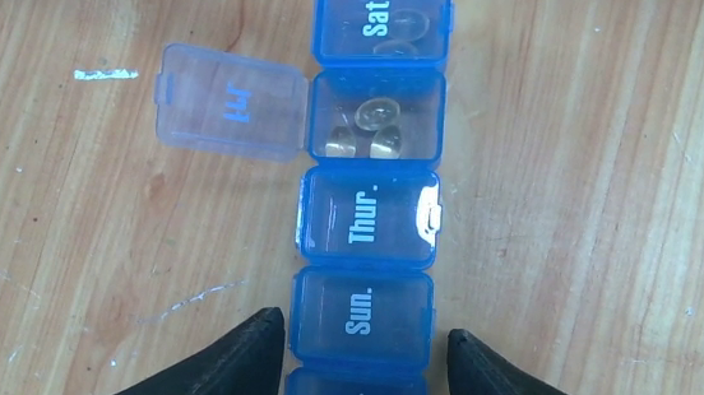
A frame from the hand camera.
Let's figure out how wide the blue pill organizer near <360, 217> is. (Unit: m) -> 0.027
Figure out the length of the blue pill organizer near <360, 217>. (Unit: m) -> 0.040
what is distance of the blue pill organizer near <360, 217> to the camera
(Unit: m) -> 0.138
